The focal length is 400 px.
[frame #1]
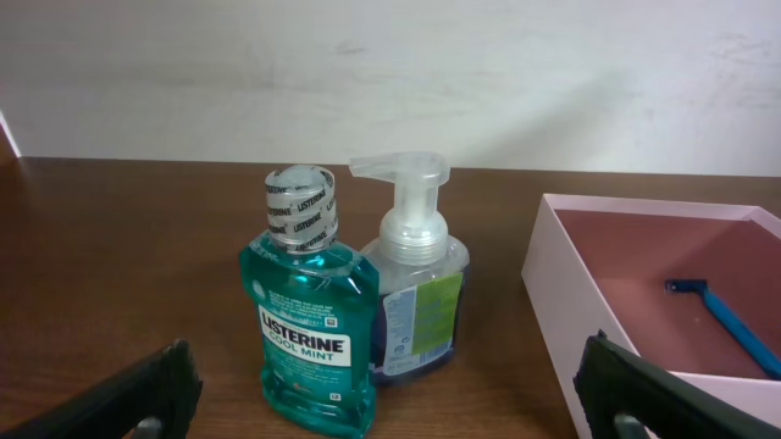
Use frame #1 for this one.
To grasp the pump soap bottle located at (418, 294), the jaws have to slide right.
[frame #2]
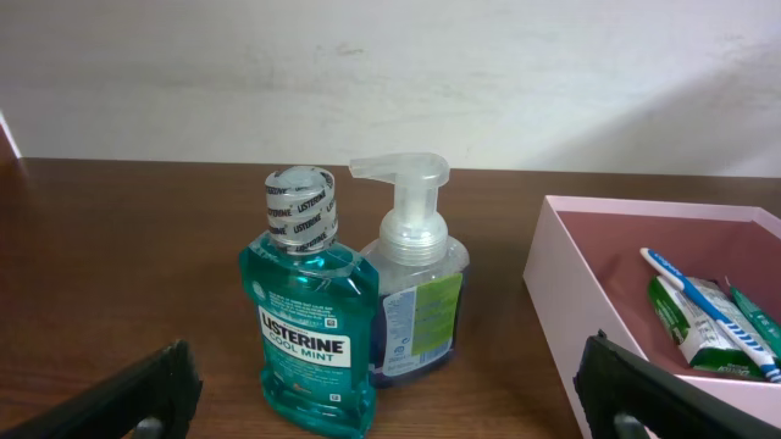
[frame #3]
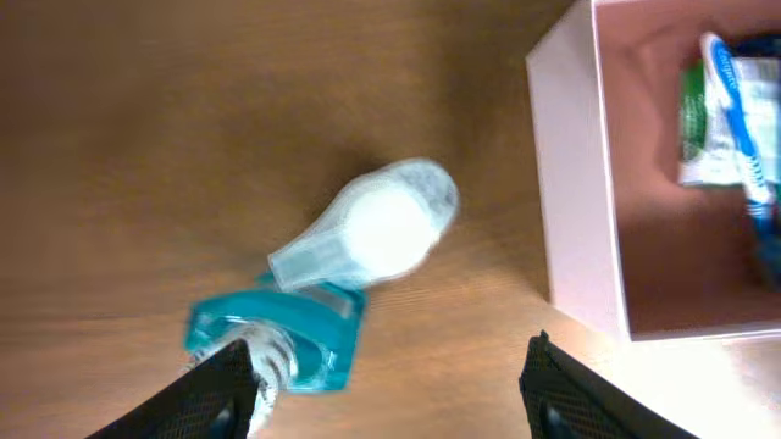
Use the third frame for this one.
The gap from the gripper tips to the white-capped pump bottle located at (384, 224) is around 5.0cm.
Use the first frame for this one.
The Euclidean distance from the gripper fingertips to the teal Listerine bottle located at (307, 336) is 11.7cm.
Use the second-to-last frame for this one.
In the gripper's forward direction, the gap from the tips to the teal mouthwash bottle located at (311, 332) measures 8.4cm.
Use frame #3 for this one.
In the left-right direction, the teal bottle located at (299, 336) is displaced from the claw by 3.8cm left.
